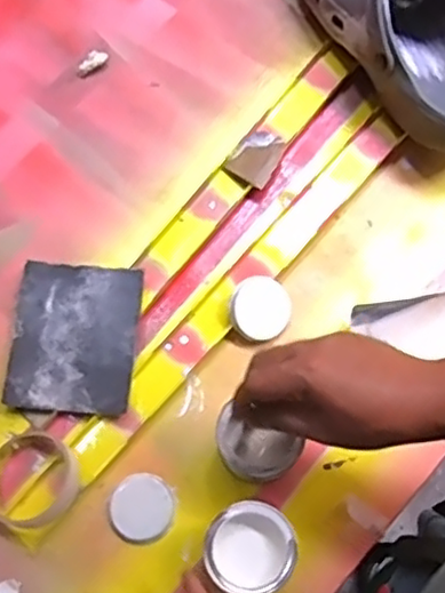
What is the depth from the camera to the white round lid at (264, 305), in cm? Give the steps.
Edge pixels: (260, 275), (260, 343)
Physical size parallel to the image plane ≈ 6.3 cm
Size in the image = 343 - 275 = 68 px
Focal length ≈ 720 px
Depth = focal length · physical size / size in the image = 720 · 6.3 / 68 = 66.7 cm
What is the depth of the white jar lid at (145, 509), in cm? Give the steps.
Edge pixels: (141, 472), (141, 544)
Physical size parallel to the image plane ≈ 6.4 cm
Size in the image = 544 - 472 = 72 px
Depth = focal length · physical size / size in the image = 720 · 6.4 / 72 = 64.0 cm
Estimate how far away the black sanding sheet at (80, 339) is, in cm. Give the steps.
Edge pixels: (84, 265), (67, 414)
Physical size parallel to the image plane ≈ 13.9 cm
Size in the image = √((84 - 67)² + (414 - 265)²) = 150 px
Depth = focal length · physical size / size in the image = 720 · 13.9 / 150 = 66.7 cm
